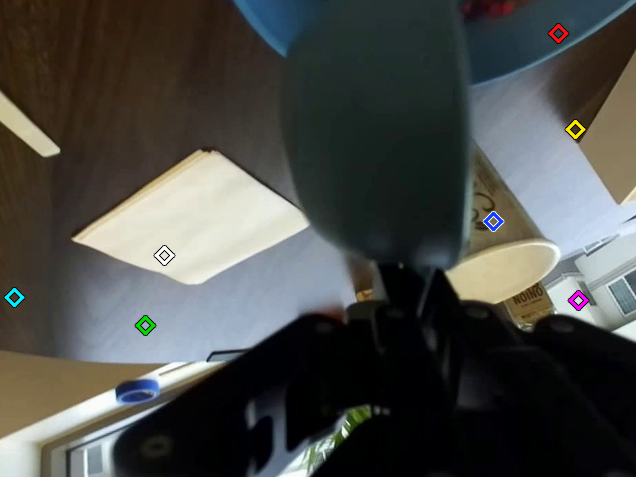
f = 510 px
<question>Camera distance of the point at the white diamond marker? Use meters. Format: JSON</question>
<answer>{"answer_m": 0.394}</answer>
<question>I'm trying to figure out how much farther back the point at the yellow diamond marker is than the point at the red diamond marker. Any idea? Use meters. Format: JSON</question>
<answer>{"answer_m": 0.192}</answer>
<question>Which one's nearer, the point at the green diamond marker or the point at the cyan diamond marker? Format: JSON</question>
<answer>{"answer": "point at the cyan diamond marker"}</answer>
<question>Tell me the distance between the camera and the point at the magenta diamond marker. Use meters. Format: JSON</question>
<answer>{"answer_m": 3.981}</answer>
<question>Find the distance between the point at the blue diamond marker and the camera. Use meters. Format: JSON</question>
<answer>{"answer_m": 0.269}</answer>
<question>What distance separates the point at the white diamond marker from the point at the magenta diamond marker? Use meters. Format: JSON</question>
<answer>{"answer_m": 4.207}</answer>
